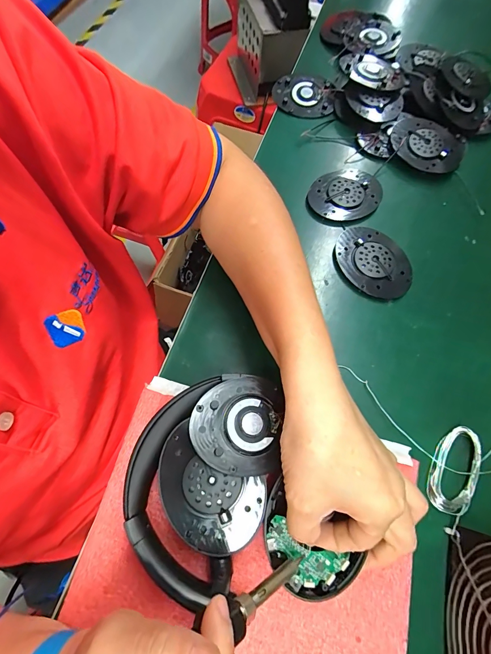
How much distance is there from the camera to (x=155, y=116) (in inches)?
8.40

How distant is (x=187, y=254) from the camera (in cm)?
95.1

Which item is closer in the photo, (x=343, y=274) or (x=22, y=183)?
(x=22, y=183)

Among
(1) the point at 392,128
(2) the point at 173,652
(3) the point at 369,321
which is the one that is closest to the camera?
(2) the point at 173,652

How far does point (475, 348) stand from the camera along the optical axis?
313 millimetres

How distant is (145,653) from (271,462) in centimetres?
12.3

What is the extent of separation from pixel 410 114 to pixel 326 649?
0.530m

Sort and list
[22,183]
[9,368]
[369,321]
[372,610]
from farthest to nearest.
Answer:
[369,321] → [372,610] → [9,368] → [22,183]

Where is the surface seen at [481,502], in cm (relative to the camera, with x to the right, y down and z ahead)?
(18.6, 13.9, 25.6)

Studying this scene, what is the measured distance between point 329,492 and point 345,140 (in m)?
0.403

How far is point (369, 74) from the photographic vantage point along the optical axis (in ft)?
1.285

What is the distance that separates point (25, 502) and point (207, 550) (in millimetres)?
146

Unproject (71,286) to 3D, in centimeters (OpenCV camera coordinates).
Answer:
(-11.9, -2.8, 22.2)

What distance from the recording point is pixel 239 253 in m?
0.260

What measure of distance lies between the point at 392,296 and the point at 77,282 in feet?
0.921

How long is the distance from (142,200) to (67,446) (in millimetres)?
205

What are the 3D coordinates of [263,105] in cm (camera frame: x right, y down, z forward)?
(4.3, -52.9, 77.3)

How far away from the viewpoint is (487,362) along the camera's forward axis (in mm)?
306

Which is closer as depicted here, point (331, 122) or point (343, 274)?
point (343, 274)

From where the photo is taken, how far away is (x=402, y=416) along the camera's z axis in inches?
11.01

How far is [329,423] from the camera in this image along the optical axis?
7.22 inches

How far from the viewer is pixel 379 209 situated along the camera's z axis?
359 millimetres

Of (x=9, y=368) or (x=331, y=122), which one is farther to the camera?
(x=331, y=122)
